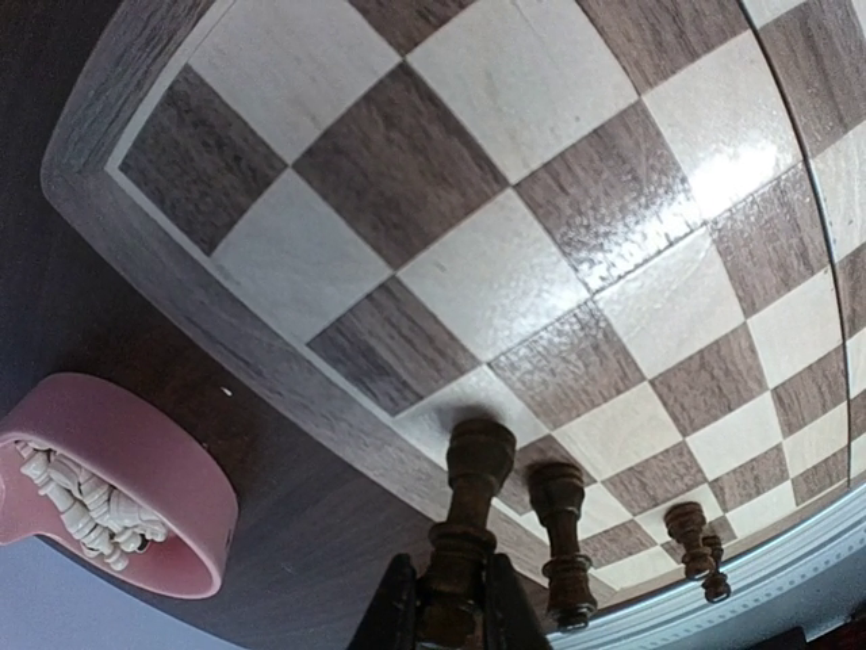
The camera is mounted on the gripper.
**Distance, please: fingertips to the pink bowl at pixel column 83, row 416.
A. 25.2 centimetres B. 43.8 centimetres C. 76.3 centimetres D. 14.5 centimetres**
D

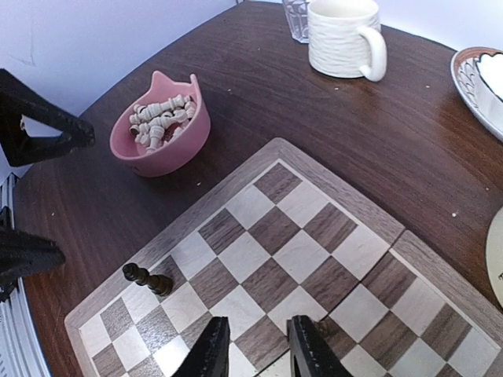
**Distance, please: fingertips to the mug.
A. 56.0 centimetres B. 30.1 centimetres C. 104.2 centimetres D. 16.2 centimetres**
B

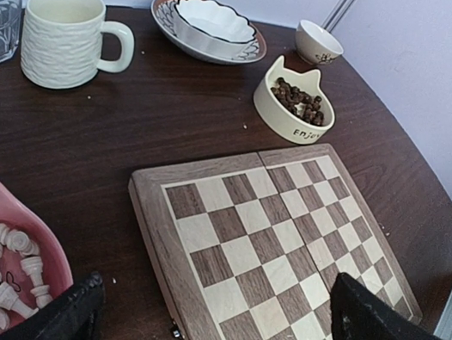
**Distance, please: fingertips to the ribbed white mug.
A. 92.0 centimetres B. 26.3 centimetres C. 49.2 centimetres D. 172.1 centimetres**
B

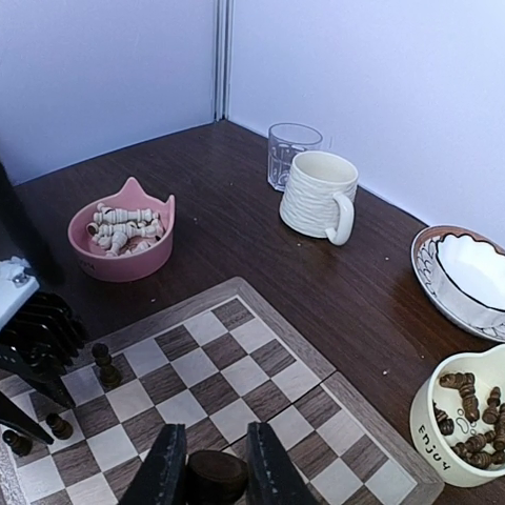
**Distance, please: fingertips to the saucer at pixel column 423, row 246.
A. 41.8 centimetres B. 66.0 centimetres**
A

